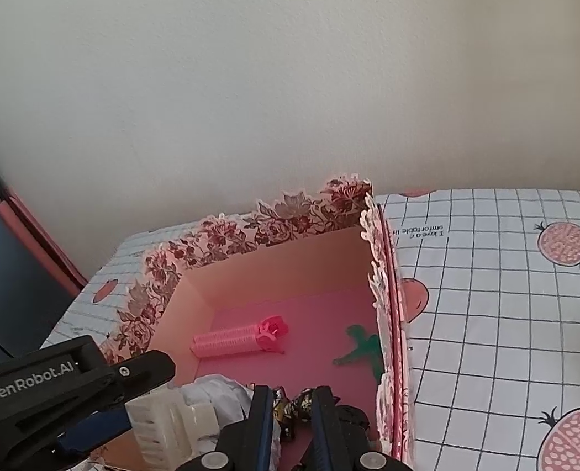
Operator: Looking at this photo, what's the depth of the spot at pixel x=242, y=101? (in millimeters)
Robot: 529 mm
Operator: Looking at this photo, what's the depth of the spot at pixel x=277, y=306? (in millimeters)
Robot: 363 mm
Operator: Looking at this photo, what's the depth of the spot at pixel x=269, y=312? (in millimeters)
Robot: 361 mm
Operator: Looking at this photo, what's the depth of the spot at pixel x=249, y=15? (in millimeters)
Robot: 421 mm
